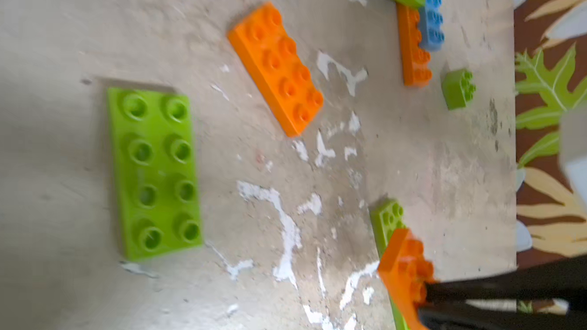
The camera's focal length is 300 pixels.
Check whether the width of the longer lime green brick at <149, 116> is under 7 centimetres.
yes

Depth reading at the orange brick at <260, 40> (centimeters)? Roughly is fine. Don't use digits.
fifteen centimetres

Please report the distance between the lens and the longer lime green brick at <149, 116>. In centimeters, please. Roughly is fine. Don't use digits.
twelve centimetres

